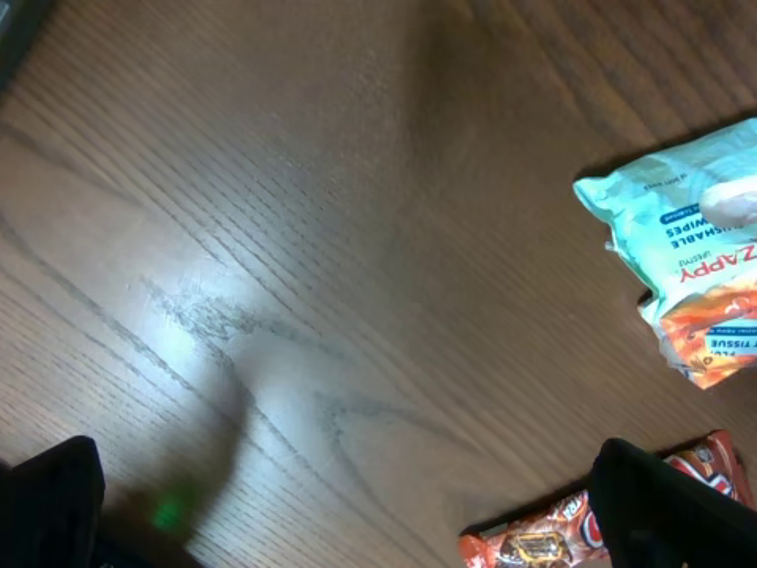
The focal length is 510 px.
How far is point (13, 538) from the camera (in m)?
0.072
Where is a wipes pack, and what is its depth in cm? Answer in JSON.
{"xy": [710, 207], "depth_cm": 24.3}
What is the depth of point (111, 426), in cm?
32.3
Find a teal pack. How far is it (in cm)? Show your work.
Location: (685, 254)
Endpoints: (704, 138), (753, 264)
Span in the image = √((753 - 704)² + (264 - 138)²) = 135 px
Physical span ≈ 6.7 cm
Depth = focal length × physical span / span in the image = 510 × 6.7 / 135 = 25.3 cm
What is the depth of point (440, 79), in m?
0.263
